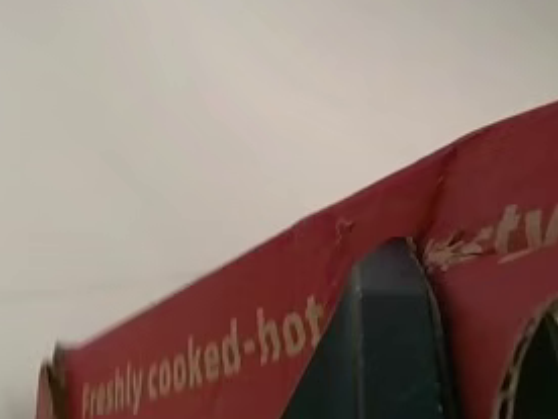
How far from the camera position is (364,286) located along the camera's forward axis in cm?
7.5

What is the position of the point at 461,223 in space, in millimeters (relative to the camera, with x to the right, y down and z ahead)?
(20, 2, 87)

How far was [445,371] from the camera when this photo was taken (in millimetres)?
67

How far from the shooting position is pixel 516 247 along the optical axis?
7.8cm

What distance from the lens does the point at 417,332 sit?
7.0 centimetres

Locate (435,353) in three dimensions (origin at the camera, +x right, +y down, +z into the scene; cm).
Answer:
(1.4, 1.2, 6.8)

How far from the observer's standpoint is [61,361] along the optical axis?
211mm

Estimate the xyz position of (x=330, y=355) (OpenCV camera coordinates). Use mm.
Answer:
(5, 13, 70)

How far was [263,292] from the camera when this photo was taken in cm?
12.6

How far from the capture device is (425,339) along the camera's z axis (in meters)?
0.07

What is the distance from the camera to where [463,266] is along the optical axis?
78 millimetres

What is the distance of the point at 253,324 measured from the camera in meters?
0.13
